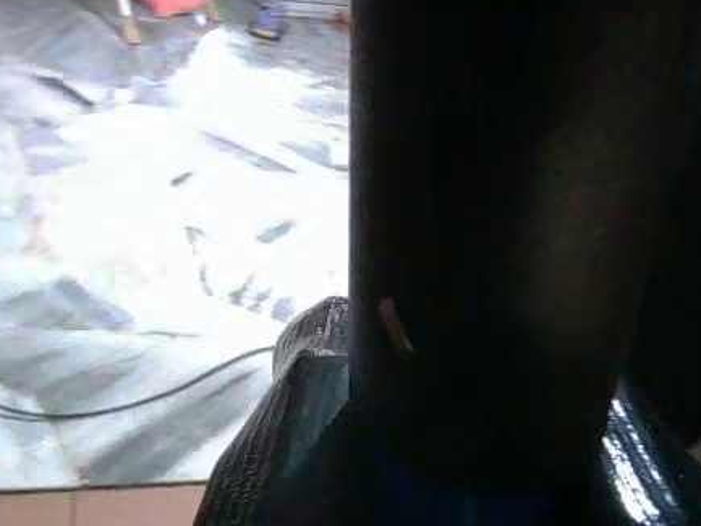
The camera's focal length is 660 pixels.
From this vantage point, how far off is point column 60, row 473?
1: 168 cm
2: 93 cm
3: 550 cm
4: 304 cm
2
Now determine: point column 10, row 423 or point column 246, row 322, which is farther from the camera?
1: point column 10, row 423
2: point column 246, row 322
2
What's the camera's distance to point column 185, row 251?
1: 138 cm
2: 277 cm
3: 1113 cm
4: 555 cm
1
